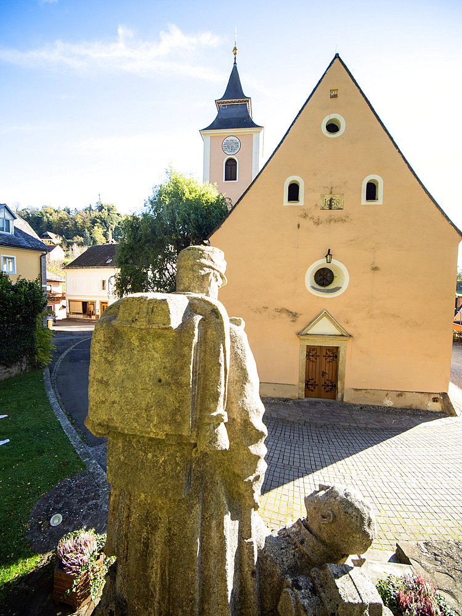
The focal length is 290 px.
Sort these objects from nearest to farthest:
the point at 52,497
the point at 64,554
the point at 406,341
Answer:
the point at 64,554 < the point at 52,497 < the point at 406,341

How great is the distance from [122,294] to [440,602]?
14638 mm

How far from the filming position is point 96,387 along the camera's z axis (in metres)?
1.97

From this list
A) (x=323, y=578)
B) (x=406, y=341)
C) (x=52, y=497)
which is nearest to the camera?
(x=323, y=578)

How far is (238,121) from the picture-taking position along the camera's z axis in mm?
21422

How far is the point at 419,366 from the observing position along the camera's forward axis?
10266 millimetres

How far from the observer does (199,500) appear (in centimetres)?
202

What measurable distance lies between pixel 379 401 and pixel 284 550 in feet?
31.2

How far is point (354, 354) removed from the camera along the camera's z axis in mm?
10570

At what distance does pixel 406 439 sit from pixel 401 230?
22.3 ft

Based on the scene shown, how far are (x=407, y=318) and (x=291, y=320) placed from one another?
3996 mm

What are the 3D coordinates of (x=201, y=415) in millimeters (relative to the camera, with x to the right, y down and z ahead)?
(-189, 693, 1892)

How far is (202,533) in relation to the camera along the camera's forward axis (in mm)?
2014

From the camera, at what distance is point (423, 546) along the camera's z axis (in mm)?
4270

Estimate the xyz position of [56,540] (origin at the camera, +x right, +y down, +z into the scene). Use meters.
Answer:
(-2.56, 3.41, 4.30)

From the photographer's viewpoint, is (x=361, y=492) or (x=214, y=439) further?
(x=361, y=492)

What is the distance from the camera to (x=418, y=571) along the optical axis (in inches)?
135

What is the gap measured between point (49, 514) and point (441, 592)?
5495mm

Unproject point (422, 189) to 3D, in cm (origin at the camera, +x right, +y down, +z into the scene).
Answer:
(661, -409, 1010)

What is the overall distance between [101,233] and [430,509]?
6382 cm

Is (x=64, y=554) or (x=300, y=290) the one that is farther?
(x=300, y=290)

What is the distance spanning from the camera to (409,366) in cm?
1030

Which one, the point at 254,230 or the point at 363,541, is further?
the point at 254,230
